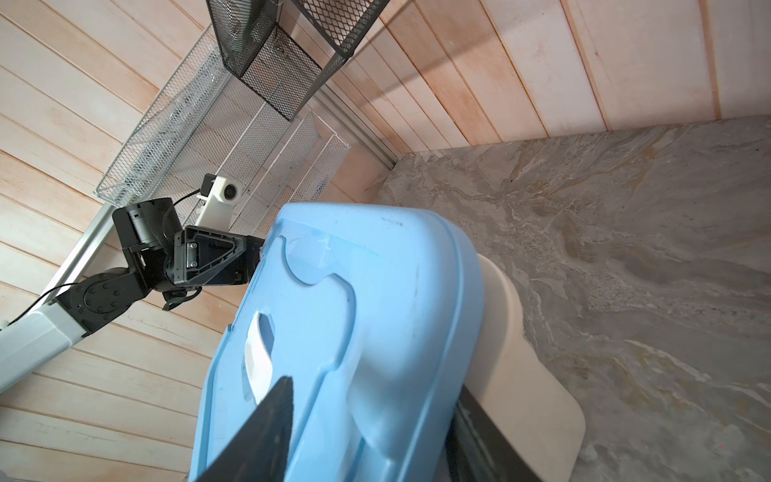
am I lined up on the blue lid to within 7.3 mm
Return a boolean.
false
